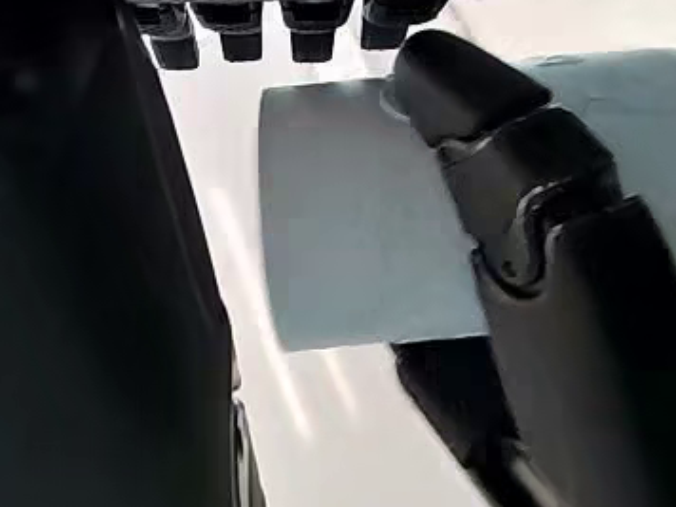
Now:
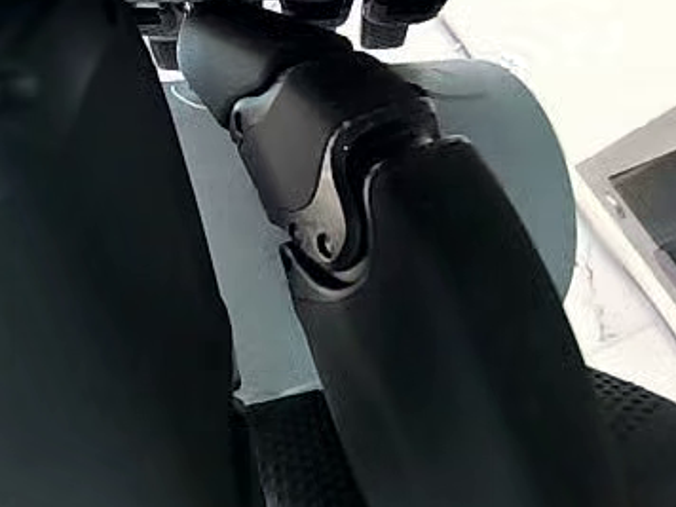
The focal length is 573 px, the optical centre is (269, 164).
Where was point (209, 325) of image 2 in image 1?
on the gripper
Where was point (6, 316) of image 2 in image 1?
on the gripper
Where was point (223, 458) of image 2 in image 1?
on the gripper
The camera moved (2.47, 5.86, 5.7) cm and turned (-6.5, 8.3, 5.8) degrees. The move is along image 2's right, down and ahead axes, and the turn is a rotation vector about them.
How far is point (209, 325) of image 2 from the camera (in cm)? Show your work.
Match in image 1: it moves with the camera, so can't triangulate
Estimated depth ≈ 7.2 cm
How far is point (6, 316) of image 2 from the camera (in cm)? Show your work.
Match in image 1: it moves with the camera, so can't triangulate
Estimated depth ≈ 5.2 cm
